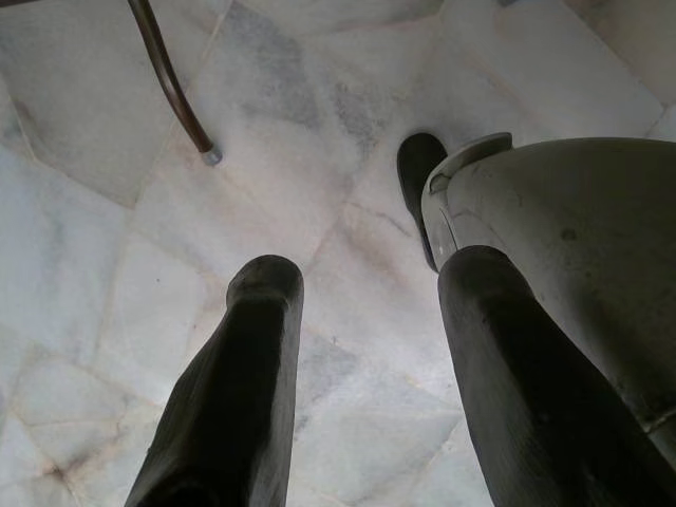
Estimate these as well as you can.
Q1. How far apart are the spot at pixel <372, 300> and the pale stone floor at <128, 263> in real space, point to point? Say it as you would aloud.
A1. Three hundred sixty-five millimetres

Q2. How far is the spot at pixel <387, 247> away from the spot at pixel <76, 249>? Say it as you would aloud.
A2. Four hundred sixty-three millimetres

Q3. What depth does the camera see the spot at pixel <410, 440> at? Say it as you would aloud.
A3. Six hundred fifty-one millimetres

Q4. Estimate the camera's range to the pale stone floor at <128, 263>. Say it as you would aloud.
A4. Six hundred forty millimetres

